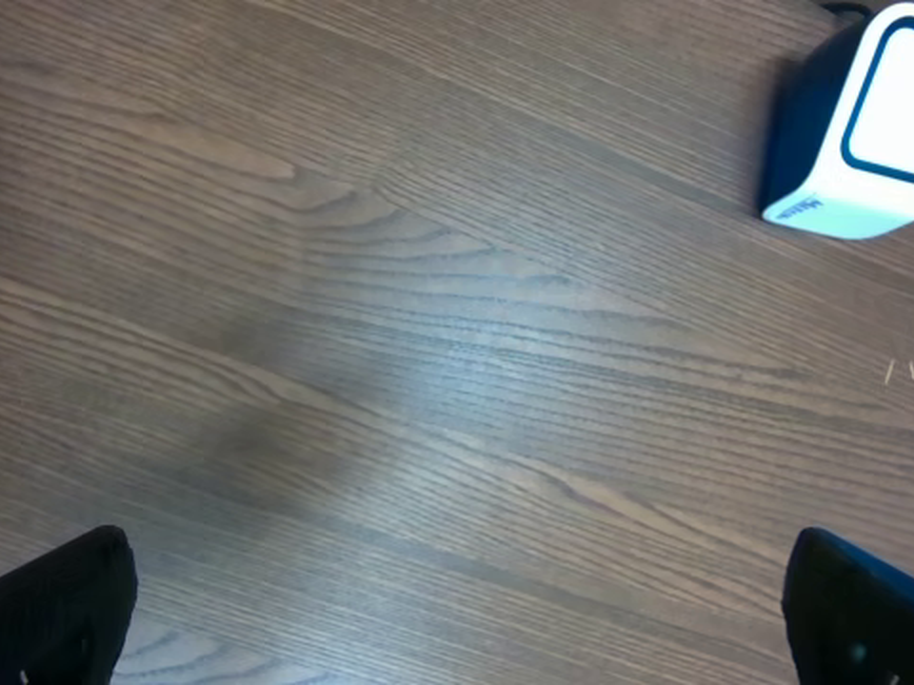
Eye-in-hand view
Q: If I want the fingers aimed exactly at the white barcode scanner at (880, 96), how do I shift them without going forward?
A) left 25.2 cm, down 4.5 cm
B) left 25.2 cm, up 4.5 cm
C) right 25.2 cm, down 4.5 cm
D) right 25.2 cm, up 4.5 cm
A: D
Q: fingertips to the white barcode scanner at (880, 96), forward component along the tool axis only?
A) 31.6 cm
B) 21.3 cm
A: A
